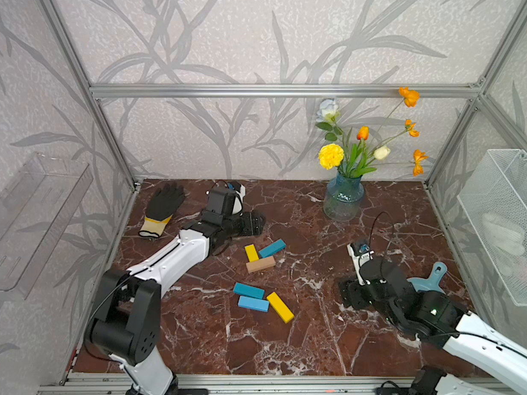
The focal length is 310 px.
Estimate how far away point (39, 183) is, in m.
0.786
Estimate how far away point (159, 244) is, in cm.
105.0
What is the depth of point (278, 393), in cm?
78.2
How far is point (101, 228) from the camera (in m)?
1.074
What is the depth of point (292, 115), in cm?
105.9
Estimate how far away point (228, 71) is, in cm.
94.1
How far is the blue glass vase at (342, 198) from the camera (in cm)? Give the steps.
True size ≈ 11.2 cm
Edge pixels: (326, 194), (359, 202)
Apparent size = √((359 − 326)² + (202 − 194)²) = 34 px
Distance from the camera = focal length × true size ÷ apparent size = 310 × 11.2 ÷ 34 = 102.1 cm
